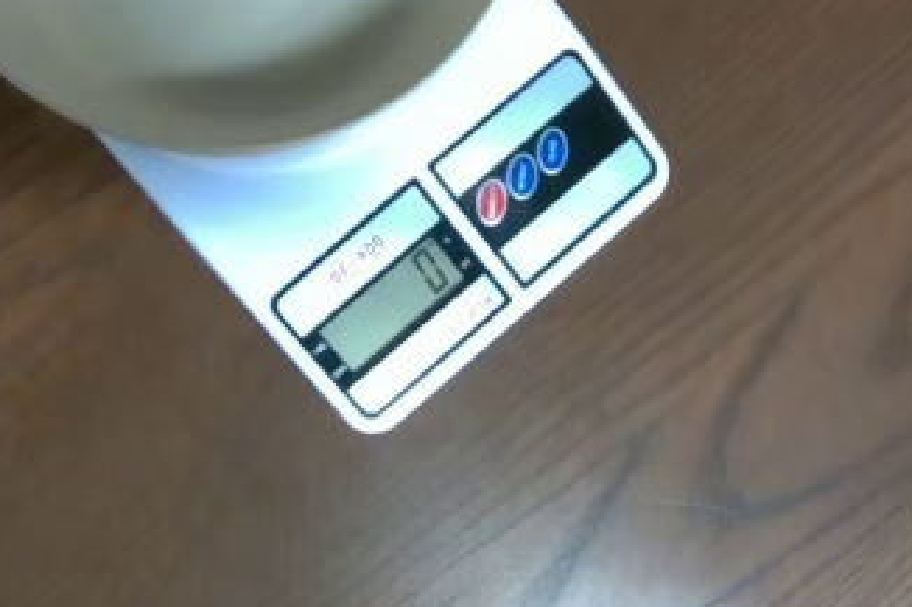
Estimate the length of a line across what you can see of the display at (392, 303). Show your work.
Actual size ≈ 5.1 cm
Edges: (336, 350), (448, 258)
Size in pixels = sqrt((448 - 336)^2 + (350 - 258)^2) = 145 px
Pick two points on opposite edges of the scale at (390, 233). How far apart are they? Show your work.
Actual size ≈ 15.0 cm
Edges: (239, 291), (563, 11)
Size in pixels = sqrt((563 - 239)^2 + (291 - 11)^2) = 428 px
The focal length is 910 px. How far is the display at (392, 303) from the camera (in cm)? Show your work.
Depth = focal length * actual size / size in pixels = 910 * 5.1 / 145 = 32.0 cm
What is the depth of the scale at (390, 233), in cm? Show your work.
Depth = focal length * actual size / size in pixels = 910 * 15.0 / 428 = 31.9 cm
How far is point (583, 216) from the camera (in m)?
0.330
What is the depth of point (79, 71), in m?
0.266
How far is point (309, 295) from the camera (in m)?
0.315
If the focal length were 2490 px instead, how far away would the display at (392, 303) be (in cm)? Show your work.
Depth = focal length * actual size / size in pixels = 2490 * 5.1 / 145 = 87.6 cm
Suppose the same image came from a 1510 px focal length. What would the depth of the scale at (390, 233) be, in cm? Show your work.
Depth = focal length * actual size / size in pixels = 1510 * 15.0 / 428 = 52.9 cm
